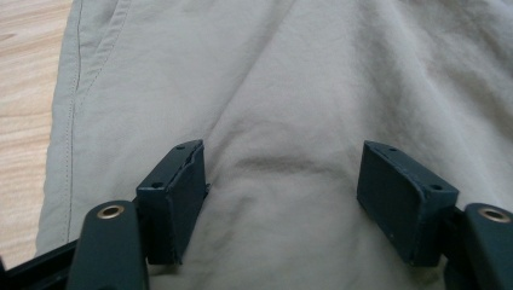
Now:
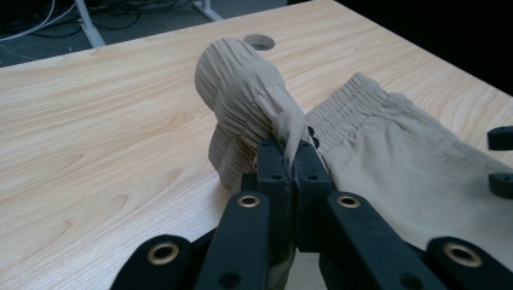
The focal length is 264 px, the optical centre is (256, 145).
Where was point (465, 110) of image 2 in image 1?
out of view
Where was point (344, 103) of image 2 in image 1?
out of view
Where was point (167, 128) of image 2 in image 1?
out of view
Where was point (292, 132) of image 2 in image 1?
moved
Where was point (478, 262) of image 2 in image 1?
on the gripper
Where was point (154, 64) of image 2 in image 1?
out of view
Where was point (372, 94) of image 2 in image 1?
out of view
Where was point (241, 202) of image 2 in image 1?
on the gripper
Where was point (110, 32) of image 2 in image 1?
out of view
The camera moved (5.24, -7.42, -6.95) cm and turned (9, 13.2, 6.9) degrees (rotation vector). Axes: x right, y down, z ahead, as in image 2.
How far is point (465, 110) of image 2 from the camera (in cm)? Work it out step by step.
In image 1: out of view, so can't triangulate
Depth by eye: about 35.2 cm
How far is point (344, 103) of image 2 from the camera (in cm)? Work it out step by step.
In image 1: out of view, so can't triangulate
Depth by eye: about 31.4 cm
